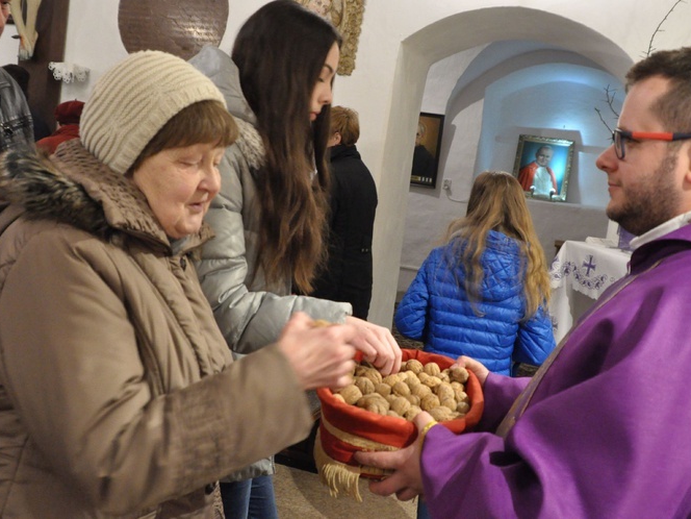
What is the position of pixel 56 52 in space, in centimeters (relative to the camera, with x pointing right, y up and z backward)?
(-213, 153, -531)

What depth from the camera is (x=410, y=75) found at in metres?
5.43

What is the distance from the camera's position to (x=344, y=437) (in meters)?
1.43

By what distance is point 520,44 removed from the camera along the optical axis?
1057 cm

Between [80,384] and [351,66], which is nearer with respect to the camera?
[80,384]

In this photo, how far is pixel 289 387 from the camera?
44.8 inches

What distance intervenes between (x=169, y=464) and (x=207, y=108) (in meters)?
0.61

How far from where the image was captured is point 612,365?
1125mm

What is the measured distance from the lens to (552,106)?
11.3 m

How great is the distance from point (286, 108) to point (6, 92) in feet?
3.89

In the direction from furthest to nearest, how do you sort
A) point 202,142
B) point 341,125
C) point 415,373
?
point 341,125 > point 415,373 > point 202,142

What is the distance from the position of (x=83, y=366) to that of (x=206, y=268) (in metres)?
0.63

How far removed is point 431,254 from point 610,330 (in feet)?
6.58

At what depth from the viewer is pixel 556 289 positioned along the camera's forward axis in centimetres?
476

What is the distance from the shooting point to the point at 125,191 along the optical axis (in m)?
1.24

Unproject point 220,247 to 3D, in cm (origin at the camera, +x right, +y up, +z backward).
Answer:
(-29, 3, -166)

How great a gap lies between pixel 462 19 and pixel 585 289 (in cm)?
207

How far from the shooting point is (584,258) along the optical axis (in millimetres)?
4476

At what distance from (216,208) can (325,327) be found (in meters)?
0.58

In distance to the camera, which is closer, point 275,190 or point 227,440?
point 227,440

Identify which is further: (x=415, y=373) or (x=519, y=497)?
(x=415, y=373)

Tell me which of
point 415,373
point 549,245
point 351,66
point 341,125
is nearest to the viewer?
point 415,373

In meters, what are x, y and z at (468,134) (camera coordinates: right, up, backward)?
(1.91, 1.93, -11.00)
